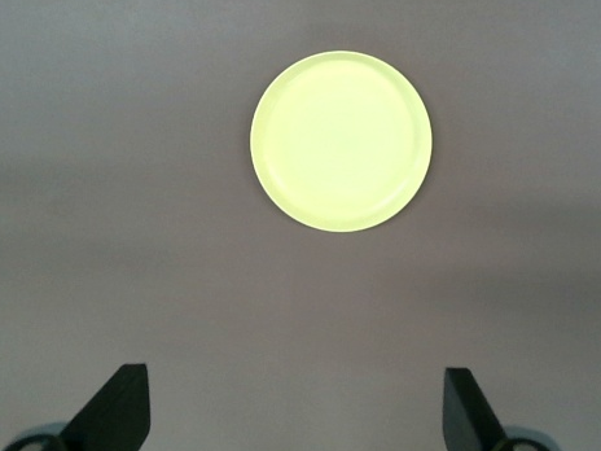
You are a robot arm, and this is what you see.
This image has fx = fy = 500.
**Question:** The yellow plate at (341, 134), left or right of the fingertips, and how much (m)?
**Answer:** Right by 0.021 meters.

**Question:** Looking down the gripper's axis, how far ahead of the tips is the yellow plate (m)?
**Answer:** About 0.374 meters.

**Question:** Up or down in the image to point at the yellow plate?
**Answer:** Up.

